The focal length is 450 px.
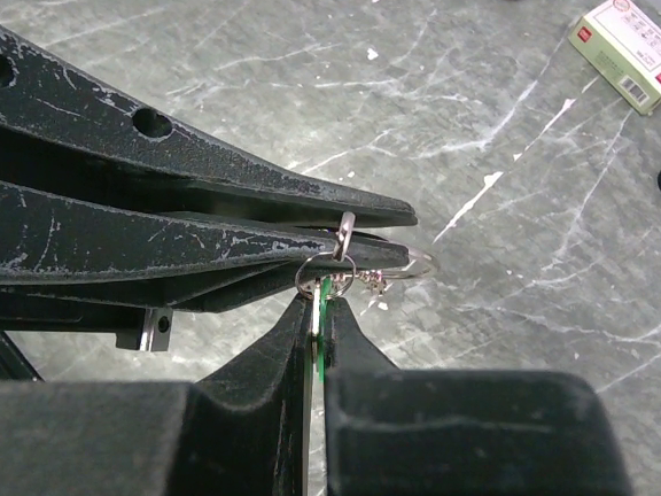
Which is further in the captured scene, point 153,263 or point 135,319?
point 135,319

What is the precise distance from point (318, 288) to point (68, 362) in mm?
343

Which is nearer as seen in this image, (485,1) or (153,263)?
(153,263)

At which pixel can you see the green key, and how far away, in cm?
[323, 296], 14.5 cm

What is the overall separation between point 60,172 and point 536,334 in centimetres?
39.1

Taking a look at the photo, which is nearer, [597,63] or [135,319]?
[135,319]

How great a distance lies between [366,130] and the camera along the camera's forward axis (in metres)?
0.45

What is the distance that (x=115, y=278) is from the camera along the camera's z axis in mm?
108

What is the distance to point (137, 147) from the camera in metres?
0.11

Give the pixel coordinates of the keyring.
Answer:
[424, 264]

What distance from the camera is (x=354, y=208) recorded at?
0.14 meters

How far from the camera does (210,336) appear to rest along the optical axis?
397 mm

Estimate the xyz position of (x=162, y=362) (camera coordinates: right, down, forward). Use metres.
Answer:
(-0.145, 0.099, 0.392)

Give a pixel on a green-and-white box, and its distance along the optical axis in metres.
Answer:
(631, 49), 0.426 metres

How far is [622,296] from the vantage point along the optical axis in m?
0.41

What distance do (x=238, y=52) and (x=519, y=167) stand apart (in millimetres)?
307

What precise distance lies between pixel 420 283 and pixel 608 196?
0.677ft

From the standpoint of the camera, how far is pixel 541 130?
1.464 ft

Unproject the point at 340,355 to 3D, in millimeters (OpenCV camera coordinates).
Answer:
(2, 24, 100)

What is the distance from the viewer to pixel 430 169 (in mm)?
435
